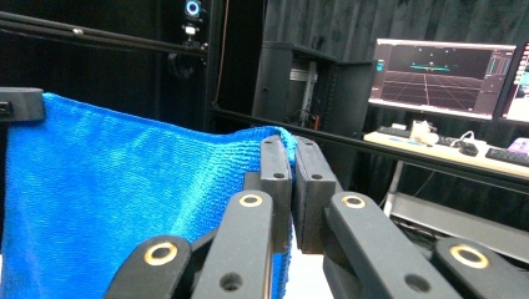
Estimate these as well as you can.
From the image, the width of the monitor at pixel (x=439, y=77) is estimated at 0.352 m.
In this photo, of the blue cloth and the monitor at pixel (x=439, y=77), the one closer to the camera is the blue cloth.
